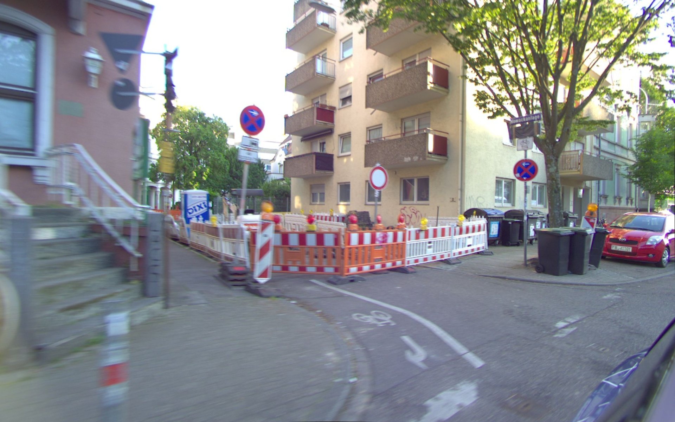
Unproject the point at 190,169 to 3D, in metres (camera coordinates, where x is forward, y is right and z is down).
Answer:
(44.87, -18.27, -4.65)

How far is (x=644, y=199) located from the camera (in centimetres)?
2979

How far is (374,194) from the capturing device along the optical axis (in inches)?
753

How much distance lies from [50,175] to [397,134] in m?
14.1

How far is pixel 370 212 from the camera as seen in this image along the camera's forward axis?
18.5 meters

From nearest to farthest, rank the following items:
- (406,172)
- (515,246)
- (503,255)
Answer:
1. (503,255)
2. (515,246)
3. (406,172)

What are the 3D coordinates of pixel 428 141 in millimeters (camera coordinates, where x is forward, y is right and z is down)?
(13845, 3799, -2478)

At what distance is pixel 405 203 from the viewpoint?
16.6 m

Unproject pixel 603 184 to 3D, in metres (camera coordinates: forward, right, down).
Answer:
(24.04, 18.66, -1.49)

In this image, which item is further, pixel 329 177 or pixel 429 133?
pixel 329 177

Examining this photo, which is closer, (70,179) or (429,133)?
(70,179)

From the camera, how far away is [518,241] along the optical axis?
13.9 meters

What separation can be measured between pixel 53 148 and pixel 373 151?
1263 cm

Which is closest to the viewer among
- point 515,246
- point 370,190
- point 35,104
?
point 35,104

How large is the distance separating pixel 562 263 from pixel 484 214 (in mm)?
3828

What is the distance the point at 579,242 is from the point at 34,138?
37.0 feet

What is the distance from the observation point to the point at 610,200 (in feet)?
81.4

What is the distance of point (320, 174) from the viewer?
22.3 metres

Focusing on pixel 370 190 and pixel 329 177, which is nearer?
pixel 370 190

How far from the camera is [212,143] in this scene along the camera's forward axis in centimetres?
4711

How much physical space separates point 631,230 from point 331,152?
14387 mm

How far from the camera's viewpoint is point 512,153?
16225mm

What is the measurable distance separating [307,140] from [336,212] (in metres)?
6.41
